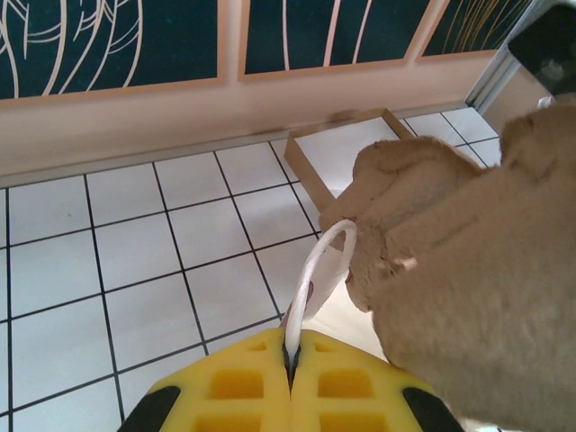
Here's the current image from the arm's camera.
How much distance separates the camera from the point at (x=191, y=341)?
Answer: roughly 16.8 inches
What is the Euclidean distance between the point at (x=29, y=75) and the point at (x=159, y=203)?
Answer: roughly 8.7 inches
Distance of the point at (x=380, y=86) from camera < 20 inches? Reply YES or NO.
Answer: NO
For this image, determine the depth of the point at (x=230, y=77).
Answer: roughly 21.4 inches
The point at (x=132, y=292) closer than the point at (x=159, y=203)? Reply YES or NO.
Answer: YES
